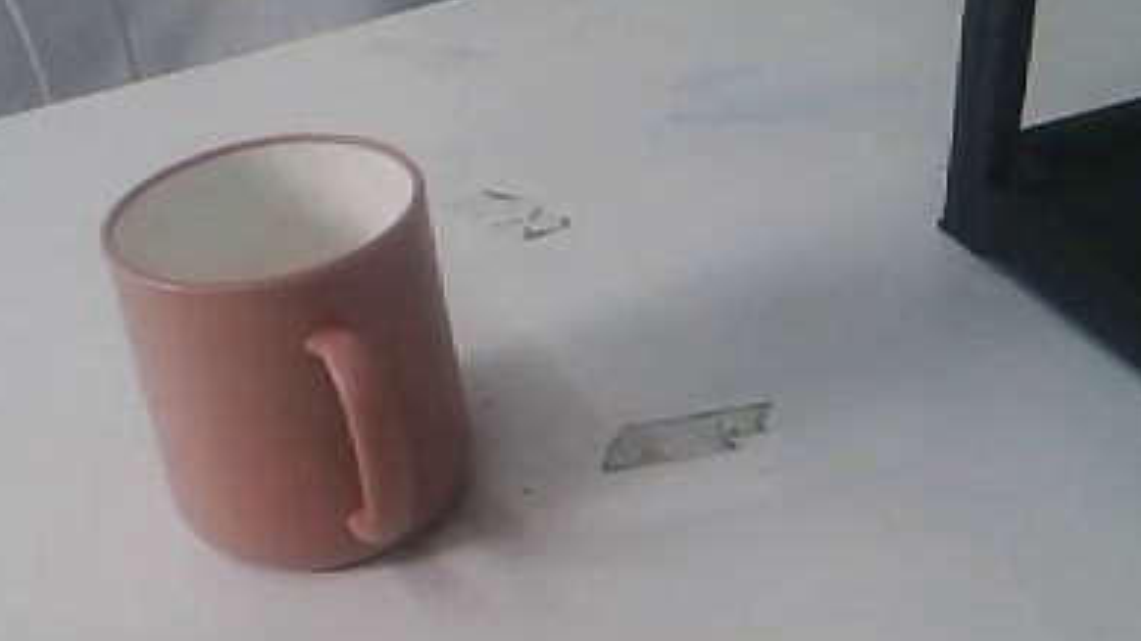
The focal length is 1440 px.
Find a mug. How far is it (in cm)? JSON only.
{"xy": [289, 354], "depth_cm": 33.5}
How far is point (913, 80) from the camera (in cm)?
59.0
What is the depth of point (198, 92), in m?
0.675
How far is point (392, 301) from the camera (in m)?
0.347
